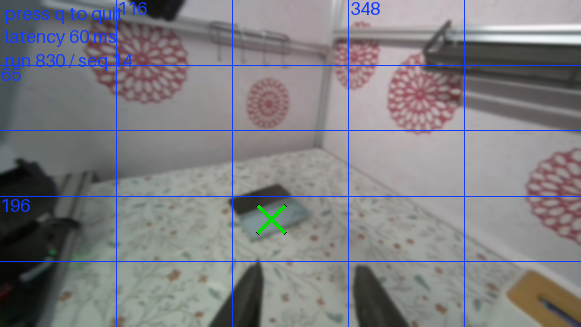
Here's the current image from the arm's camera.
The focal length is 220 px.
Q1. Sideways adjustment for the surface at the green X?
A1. Left 8.6 cm

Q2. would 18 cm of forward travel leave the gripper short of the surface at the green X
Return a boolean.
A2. True

